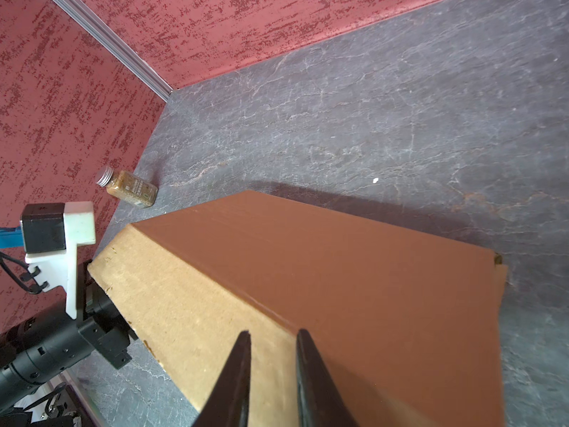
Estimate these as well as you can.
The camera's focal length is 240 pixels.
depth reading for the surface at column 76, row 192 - 23.9 inches
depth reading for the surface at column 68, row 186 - 23.2 inches
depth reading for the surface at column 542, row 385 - 7.7 inches
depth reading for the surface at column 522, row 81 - 10.8 inches
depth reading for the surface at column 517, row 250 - 9.0 inches
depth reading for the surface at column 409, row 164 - 11.8 inches
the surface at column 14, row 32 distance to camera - 19.0 inches
